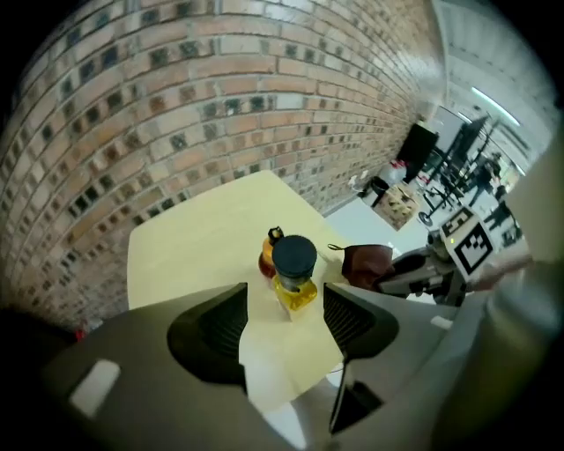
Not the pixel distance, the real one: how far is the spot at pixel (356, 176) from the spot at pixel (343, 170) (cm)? roughly 31.7 cm
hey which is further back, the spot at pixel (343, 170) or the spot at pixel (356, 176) the spot at pixel (356, 176)
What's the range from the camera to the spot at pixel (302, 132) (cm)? roughly 51.6 cm
